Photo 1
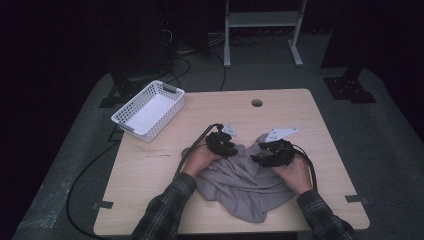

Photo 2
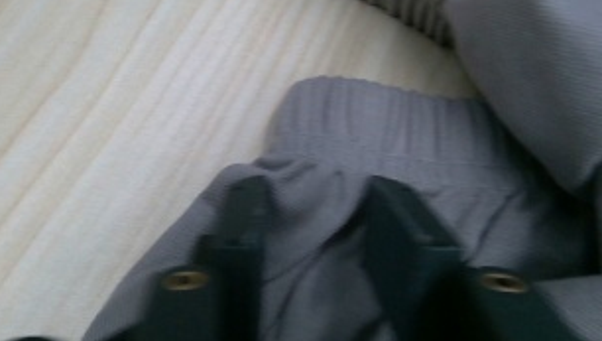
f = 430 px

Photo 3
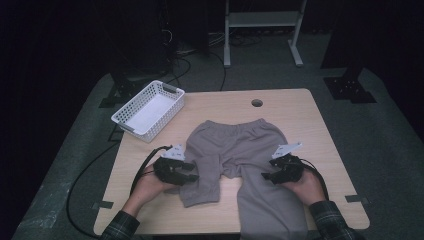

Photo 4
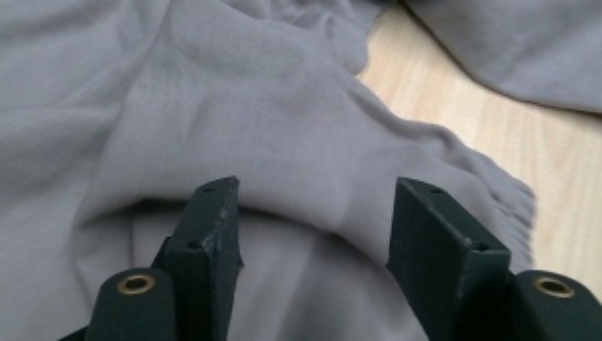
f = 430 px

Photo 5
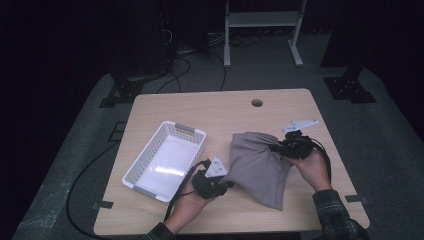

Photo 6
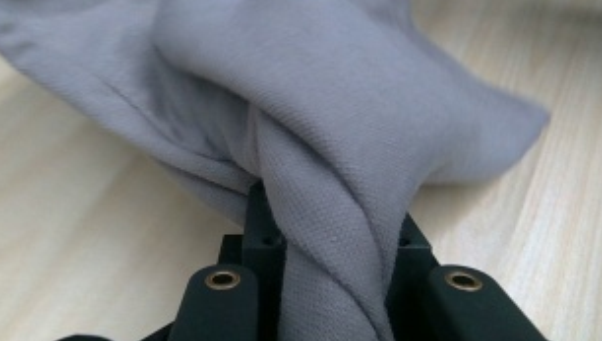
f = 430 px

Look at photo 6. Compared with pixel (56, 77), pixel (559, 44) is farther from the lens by 14 cm.
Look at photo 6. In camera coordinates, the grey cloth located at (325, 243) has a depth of 7 cm.
